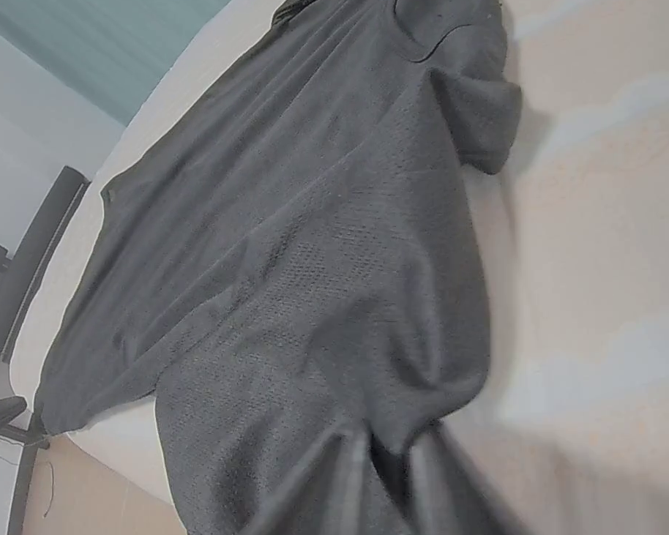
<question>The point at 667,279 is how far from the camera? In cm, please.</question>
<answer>Close to 7.1 centimetres.</answer>
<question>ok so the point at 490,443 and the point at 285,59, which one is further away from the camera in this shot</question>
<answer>The point at 285,59, it's more distant.</answer>
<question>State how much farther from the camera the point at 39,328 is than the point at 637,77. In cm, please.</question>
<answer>The point at 39,328 is 51.7 centimetres farther back.</answer>
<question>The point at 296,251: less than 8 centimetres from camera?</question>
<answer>No.</answer>
